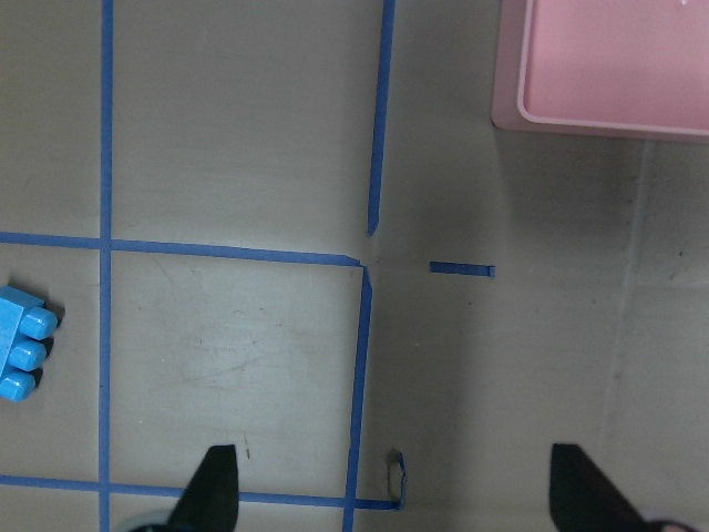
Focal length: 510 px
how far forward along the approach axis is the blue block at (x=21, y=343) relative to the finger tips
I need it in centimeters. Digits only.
29.0
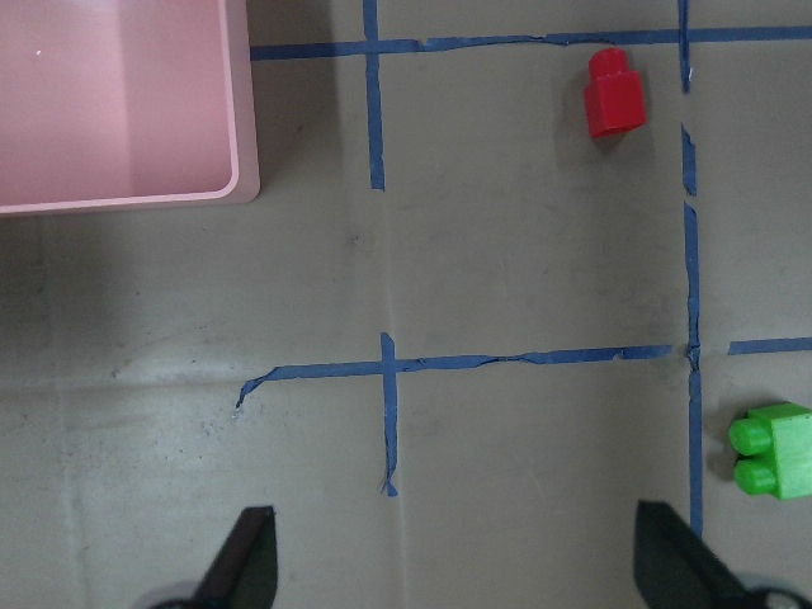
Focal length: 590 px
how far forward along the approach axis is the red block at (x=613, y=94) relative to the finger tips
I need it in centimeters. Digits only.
27.0
